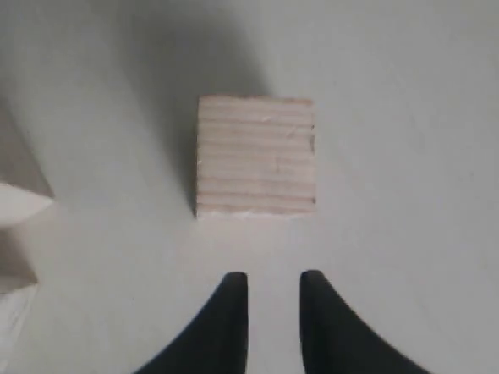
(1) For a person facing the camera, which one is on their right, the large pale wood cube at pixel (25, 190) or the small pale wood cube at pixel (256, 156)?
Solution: the large pale wood cube
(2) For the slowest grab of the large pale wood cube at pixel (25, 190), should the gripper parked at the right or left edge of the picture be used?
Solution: right
